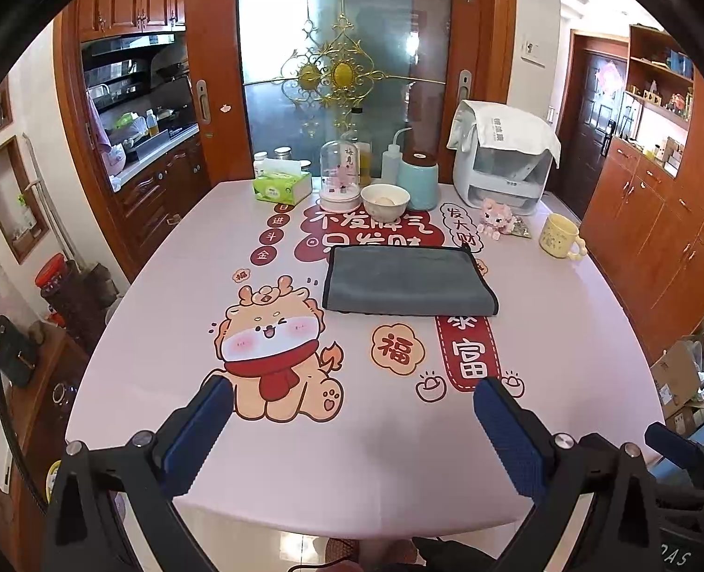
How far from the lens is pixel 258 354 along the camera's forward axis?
1.332 feet

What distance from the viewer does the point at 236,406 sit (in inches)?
13.55

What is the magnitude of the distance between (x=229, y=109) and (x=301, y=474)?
947 mm

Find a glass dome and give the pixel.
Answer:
(339, 177)

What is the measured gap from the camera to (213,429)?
0.084 meters

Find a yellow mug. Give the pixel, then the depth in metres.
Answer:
(559, 237), 0.553 metres

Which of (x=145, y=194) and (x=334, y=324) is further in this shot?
(x=145, y=194)

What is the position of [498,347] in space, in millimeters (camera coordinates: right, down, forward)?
(239, 98, 416)

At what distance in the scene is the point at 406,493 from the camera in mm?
268

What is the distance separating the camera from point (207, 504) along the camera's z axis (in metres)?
0.241

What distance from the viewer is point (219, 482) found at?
0.266 meters

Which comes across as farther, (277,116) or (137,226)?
(137,226)

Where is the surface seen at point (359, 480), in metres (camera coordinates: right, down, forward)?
(0.009, 0.229, 0.281)

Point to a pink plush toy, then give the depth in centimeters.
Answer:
[495, 216], 60.4 centimeters

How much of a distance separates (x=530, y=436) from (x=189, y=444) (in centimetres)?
10.3

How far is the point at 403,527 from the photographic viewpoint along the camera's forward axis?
0.236m

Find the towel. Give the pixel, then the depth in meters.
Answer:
(410, 279), 0.507 meters

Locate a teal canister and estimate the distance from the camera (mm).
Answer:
(417, 177), 640 mm

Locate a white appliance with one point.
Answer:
[502,167]

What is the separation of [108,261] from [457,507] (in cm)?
170.8

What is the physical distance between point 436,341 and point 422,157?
45.8cm

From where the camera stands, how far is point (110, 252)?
1066 millimetres

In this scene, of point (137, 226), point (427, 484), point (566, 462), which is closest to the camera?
point (566, 462)
